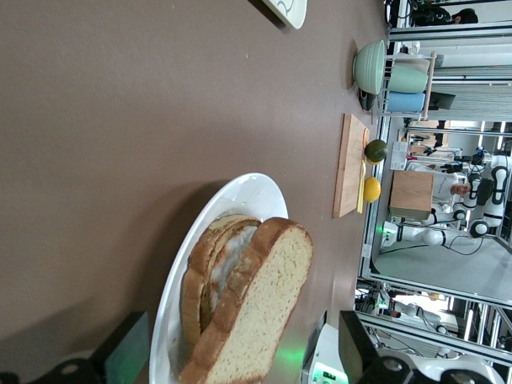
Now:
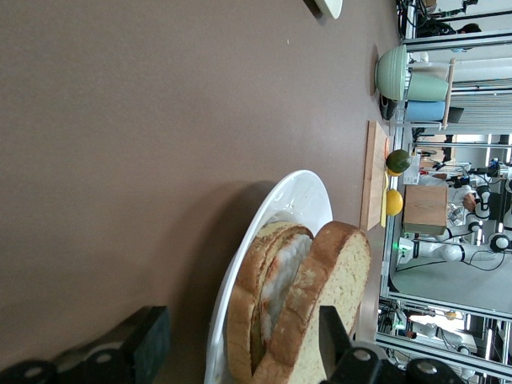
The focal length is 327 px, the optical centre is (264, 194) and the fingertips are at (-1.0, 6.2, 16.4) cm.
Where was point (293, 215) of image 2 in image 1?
[246, 209]
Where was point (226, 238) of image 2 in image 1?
[181, 231]
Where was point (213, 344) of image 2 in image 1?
[158, 317]
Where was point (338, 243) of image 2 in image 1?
[272, 236]
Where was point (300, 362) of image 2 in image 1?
[236, 330]
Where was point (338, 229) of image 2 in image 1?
[275, 224]
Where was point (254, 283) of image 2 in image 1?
[204, 267]
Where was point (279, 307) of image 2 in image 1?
[224, 287]
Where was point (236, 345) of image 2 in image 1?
[189, 316]
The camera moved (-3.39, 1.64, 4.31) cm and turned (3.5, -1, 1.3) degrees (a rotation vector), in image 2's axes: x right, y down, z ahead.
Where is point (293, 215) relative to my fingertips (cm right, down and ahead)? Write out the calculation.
Same point in image 1: (246, 209)
Lens distortion: small
Without the rotation = (246, 209) rotated by (-3.5, 1, -1.3) degrees = (252, 229)
Disparity in x = 252 − 293 = -41 px
Pixels from centre = 252 − 264 = -12 px
Depth = (focal length × move right − pixels from centre × move ahead) / disparity = (327 × (-3.39) − (-12) × 4.31) / (-41) = (-1108.53 − (-51.72)) / (-41) = -1056.81 / (-41) = 25.8 cm
Right of the camera = (x − centre x) × depth / focal length = (293 − 264) × 25.8 / 327 = 2.3 cm
Down from the camera = (y − centre y) × depth / focal length = (215 − 194) × 25.8 / 327 = 1.7 cm
From the fingertips = (right, down, depth) − fingertips = (2.3, 1.7, 25.8) − (-1.0, 6.2, 16.4) = (3.3, -4.5, 9.4) cm
Would the fingertips close on that exact spot? no
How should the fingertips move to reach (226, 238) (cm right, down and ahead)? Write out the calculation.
Same point in image 1: (181, 231)
Lens distortion: small
Without the rotation = (181, 231) rotated by (-3.5, 1, -1.3) degrees = (187, 253)
Disparity in x = 187 − 226 = -39 px
Pixels from centre = 187 − 264 = -77 px
Depth = (focal length × move right − pixels from centre × move ahead) / disparity = (327 × (-3.39) − (-77) × 4.31) / (-39) = (-1108.53 − (-331.87)) / (-39) = -776.66 / (-39) = 19.9 cm
Right of the camera = (x − centre x) × depth / focal length = (226 − 264) × 19.9 / 327 = -2.3 cm
Down from the camera = (y − centre y) × depth / focal length = (238 − 194) × 19.9 / 327 = 2.7 cm
From the fingertips = (right, down, depth) − fingertips = (-2.3, 2.7, 19.9) − (-1.0, 6.2, 16.4) = (-1.3, -3.5, 3.5) cm
Would the fingertips close on that exact spot? no
